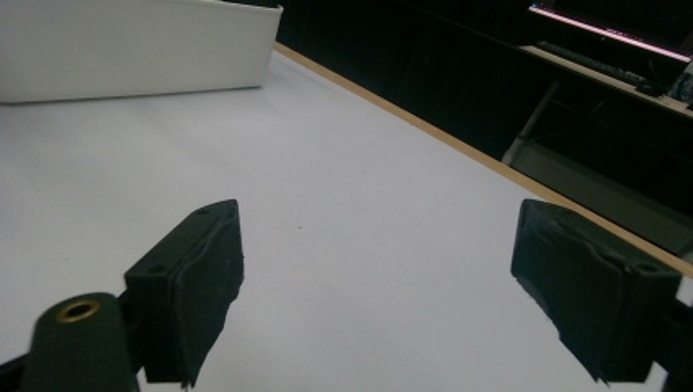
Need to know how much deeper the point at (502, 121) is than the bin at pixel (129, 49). 1.388 m
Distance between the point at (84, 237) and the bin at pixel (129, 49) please 0.189 m
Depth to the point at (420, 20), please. 1.150 m
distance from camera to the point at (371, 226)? 0.286 m
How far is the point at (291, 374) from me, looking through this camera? 0.173 m
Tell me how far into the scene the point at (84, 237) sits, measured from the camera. 0.199 m
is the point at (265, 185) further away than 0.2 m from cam yes
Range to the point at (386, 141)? 0.426 m
